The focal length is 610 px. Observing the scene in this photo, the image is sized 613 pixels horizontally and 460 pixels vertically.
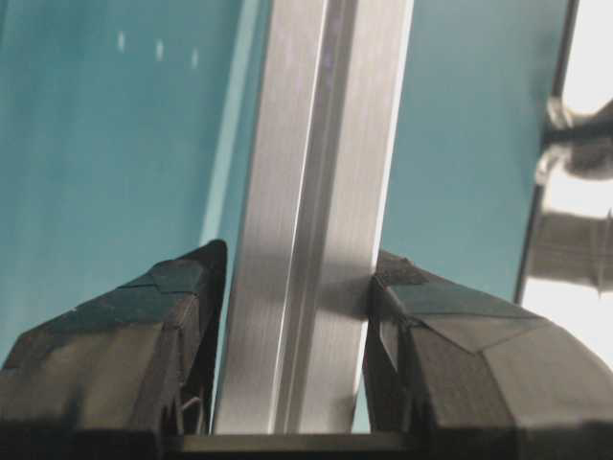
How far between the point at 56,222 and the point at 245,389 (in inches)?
16.44

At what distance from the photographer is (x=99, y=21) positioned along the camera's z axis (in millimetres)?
487

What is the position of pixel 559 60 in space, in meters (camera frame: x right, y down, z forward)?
(0.241, -0.150, 0.552)

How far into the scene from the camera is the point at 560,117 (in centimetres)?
55.6

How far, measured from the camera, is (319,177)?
122mm

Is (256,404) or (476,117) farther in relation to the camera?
(476,117)

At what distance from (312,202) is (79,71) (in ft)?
1.390

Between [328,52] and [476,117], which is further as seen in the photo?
[476,117]

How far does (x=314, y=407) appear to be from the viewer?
0.127 meters

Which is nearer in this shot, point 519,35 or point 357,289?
point 357,289

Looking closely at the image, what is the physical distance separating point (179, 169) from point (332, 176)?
0.403 meters

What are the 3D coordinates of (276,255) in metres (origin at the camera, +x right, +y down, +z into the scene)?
(-0.004, 0.006, 0.124)

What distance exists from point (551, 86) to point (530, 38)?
0.047 meters

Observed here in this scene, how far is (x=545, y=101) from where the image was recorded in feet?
1.818

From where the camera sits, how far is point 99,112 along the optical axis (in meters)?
0.496

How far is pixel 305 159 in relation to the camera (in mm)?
122

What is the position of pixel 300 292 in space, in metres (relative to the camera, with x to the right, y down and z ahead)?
(0.001, 0.014, 0.125)

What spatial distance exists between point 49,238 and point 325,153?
0.431 meters

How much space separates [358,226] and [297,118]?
2.5 centimetres

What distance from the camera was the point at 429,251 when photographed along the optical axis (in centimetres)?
55.6

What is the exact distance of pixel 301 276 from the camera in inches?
4.93
